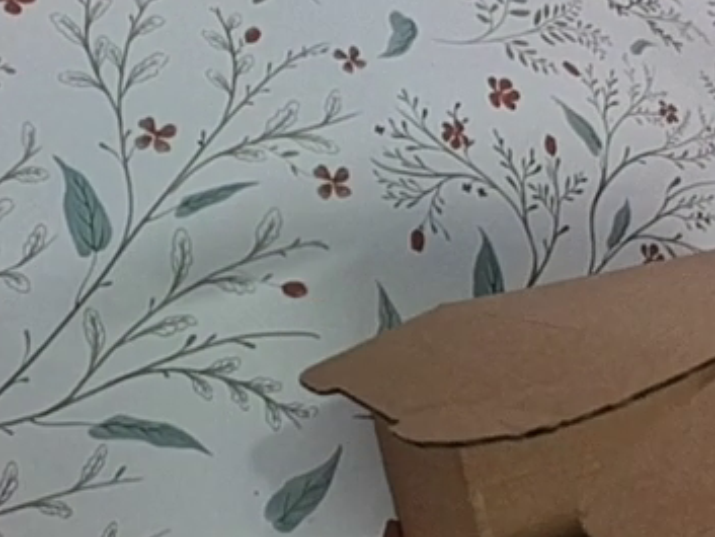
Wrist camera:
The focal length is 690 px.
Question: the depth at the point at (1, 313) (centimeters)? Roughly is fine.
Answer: 18 centimeters

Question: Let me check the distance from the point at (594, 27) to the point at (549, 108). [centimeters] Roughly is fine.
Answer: 7 centimeters

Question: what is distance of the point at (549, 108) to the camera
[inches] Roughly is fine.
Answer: 11 inches

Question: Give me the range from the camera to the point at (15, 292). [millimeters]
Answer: 187 millimeters

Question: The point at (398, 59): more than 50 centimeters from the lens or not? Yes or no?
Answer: no

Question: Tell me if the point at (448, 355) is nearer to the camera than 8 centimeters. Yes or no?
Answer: no

